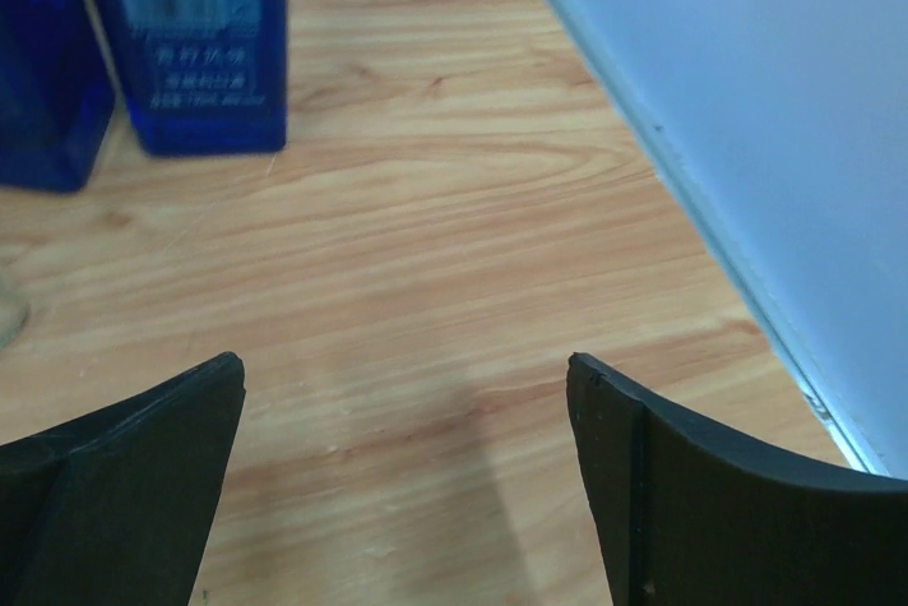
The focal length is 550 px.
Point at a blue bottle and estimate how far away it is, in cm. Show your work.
Pixel: (199, 44)
Opposite edges: (119, 74), (286, 74)
Apparent span = 286 − 119 = 167 px
True span ≈ 5.8 cm
Depth = focal length × true span / apparent span = 550 × 5.8 / 167 = 19.1 cm
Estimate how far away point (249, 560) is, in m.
0.168
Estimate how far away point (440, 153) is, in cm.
26.7
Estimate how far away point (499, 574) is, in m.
0.181
